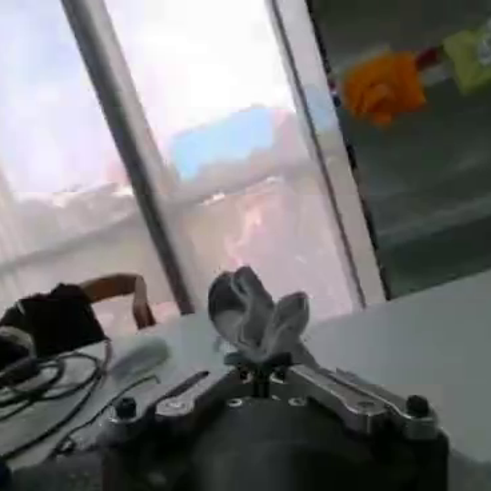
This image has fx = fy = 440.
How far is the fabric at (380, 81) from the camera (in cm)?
108.5
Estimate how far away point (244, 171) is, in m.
1.73
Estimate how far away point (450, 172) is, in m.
1.47
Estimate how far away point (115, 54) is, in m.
1.69
